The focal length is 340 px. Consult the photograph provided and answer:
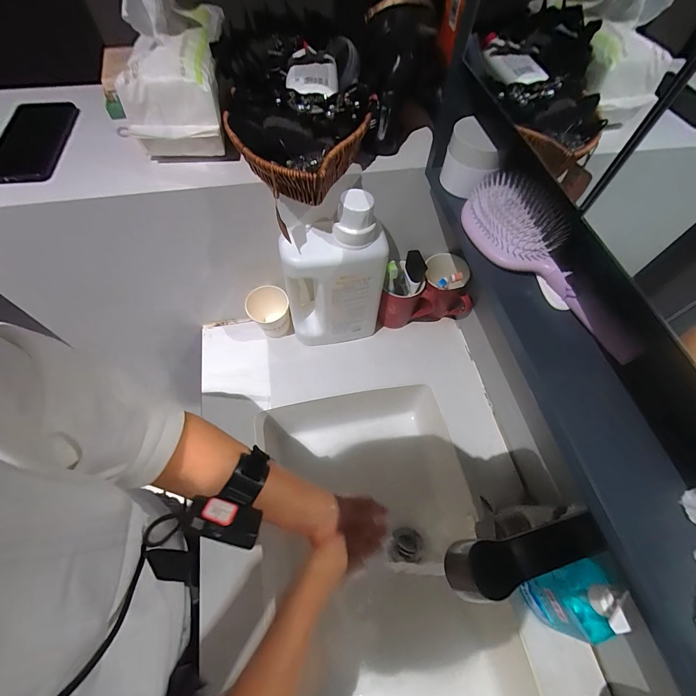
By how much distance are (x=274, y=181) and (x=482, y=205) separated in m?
0.23

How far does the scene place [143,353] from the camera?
67.7cm

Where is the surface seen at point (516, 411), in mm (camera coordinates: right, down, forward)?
(293, 111, 594)

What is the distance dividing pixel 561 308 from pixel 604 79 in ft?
1.24

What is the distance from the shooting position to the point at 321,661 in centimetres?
50.0

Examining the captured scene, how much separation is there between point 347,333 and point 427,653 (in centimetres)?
51.5

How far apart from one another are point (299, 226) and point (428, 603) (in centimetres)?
60.2

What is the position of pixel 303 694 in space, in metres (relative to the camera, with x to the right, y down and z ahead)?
(-0.064, 0.490, 0.483)

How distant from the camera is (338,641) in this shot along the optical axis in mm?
510

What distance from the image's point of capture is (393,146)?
0.48m

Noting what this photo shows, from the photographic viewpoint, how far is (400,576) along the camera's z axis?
0.54 m

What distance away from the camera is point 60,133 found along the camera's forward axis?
471 mm

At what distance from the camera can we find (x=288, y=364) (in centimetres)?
66.1

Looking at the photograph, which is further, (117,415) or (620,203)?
(620,203)

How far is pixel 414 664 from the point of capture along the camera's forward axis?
51.2 centimetres

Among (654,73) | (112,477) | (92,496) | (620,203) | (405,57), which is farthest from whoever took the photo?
(620,203)

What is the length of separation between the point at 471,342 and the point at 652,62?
459 millimetres

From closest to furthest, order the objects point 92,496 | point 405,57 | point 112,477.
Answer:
point 92,496, point 112,477, point 405,57

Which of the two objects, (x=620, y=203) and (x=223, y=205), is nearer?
(x=223, y=205)

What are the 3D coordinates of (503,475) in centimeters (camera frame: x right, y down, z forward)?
(25.6, 21.1, 56.5)

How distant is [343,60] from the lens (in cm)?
43.2

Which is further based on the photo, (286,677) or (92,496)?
(286,677)

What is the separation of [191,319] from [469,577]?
59.8 centimetres
